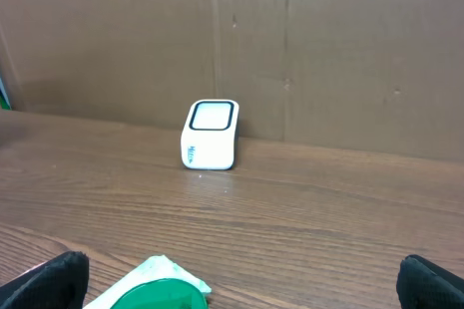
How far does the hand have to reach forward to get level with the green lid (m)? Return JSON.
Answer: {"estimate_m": 0.076}
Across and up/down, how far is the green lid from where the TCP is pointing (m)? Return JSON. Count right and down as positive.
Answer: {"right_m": -0.054, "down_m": 0.107}
